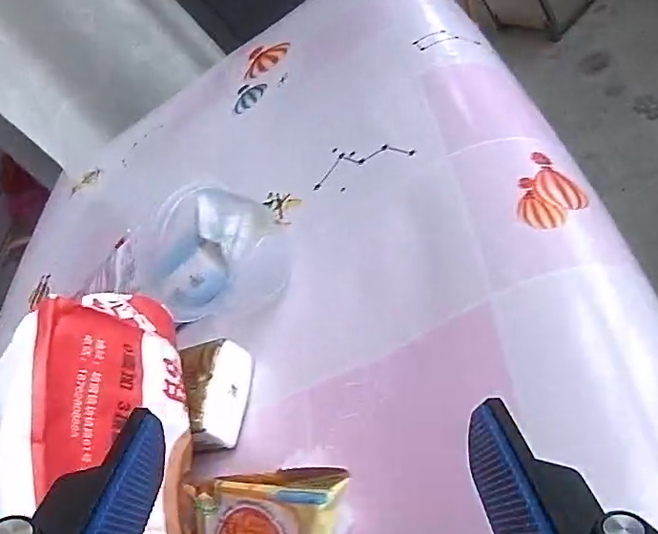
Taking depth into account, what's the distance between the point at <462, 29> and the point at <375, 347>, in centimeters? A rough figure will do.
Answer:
28
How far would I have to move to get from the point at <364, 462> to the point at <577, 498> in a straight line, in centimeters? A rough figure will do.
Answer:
14
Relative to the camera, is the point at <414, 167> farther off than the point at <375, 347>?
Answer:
yes
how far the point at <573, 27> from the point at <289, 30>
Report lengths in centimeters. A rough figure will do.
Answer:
82
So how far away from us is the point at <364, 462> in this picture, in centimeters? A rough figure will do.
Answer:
22
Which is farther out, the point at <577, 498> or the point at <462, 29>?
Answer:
point at <462, 29>
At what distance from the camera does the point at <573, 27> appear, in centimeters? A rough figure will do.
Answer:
112
